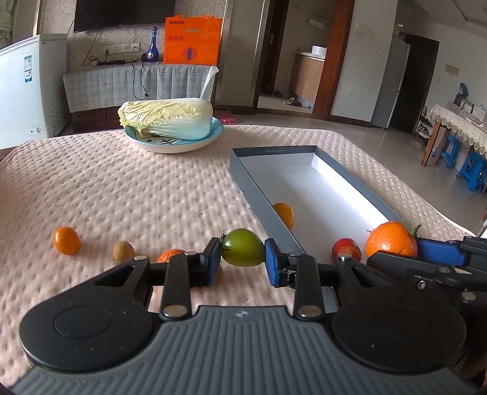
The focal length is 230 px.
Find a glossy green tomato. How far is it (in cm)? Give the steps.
Location: (242, 248)
Endpoints: (242, 228), (242, 266)
Size in the image = 266 - 228 = 38 px
Actual size ≈ 2.6 cm
Distance from the camera = focal length * actual size / size in the image = 230 * 2.6 / 38 = 15.7 cm
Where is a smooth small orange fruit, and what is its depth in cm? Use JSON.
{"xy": [65, 240], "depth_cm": 18.1}
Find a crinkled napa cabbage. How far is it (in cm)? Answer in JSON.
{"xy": [166, 119], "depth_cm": 39.5}
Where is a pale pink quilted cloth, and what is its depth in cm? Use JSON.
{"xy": [128, 188], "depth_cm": 30.1}
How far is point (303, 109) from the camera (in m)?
2.850
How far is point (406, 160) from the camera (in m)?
2.105
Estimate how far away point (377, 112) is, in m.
2.765
